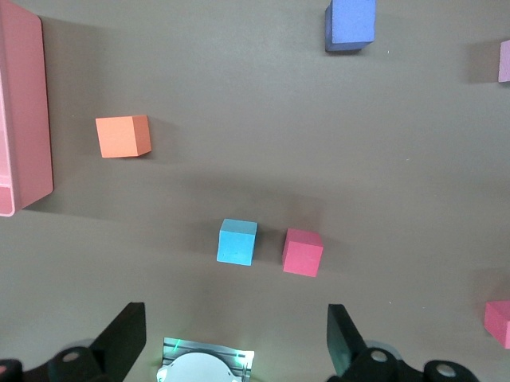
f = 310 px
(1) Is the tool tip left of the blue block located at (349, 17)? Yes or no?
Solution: yes
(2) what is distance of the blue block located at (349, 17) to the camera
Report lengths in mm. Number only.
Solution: 424
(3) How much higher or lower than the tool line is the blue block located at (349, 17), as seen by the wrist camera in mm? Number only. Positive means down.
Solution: -283
